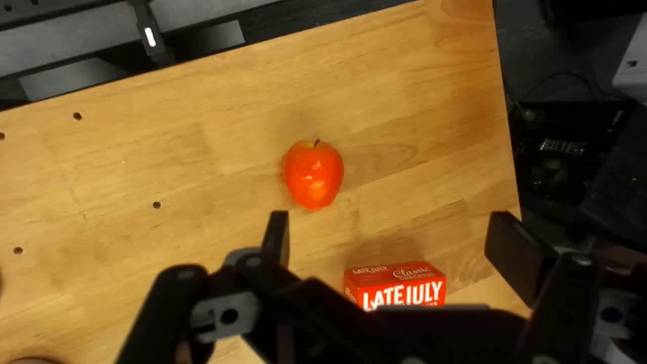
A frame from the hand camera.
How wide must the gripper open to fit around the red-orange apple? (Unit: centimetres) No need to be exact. Close to 8 centimetres.
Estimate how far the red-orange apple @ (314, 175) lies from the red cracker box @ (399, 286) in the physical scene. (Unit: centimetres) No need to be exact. That's roughly 20 centimetres.
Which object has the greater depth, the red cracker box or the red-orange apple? It would be the red cracker box.
